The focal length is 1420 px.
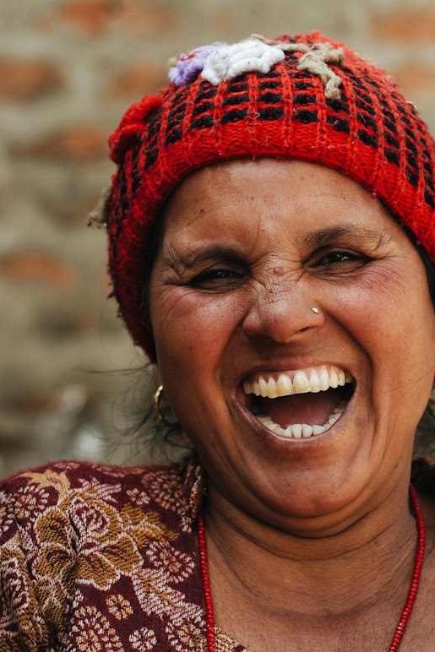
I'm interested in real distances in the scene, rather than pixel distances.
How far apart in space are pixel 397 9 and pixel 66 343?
47.0 inches

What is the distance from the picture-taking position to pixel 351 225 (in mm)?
1905

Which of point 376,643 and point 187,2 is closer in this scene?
point 376,643

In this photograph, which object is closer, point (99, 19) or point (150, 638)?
point (150, 638)

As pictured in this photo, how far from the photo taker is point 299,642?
6.19ft

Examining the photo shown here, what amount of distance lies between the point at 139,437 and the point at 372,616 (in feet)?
2.03

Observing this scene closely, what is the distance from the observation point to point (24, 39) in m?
3.69

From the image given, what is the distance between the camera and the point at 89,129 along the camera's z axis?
145 inches

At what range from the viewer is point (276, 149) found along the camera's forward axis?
1.88 meters

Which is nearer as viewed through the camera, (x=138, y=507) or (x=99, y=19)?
(x=138, y=507)

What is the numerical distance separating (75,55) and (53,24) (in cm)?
10

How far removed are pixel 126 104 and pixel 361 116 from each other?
179cm

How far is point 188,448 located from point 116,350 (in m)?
1.36

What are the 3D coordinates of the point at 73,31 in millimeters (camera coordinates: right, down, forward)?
(-365, -748, 3676)

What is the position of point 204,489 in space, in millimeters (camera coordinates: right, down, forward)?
(-18, 235, 2038)

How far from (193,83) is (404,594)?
30.5 inches

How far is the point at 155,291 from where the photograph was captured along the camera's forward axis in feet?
6.55

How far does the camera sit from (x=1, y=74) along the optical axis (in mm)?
3704

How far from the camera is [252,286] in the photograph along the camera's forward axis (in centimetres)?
188

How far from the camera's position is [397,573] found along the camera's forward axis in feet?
6.55

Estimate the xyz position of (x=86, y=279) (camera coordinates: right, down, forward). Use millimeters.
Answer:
(-337, -118, 3688)
